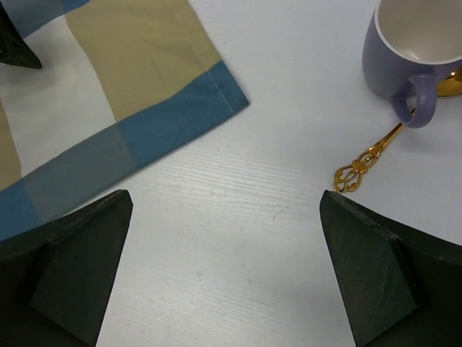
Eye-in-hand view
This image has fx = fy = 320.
[request] In top-left-origin pixel coordinates, is the y of the purple handle minus the y of the mug negative or positive?
[reply] positive
[request] When adding a border on one side to centre the mug, which side gets the border, right or left?
[reply] right
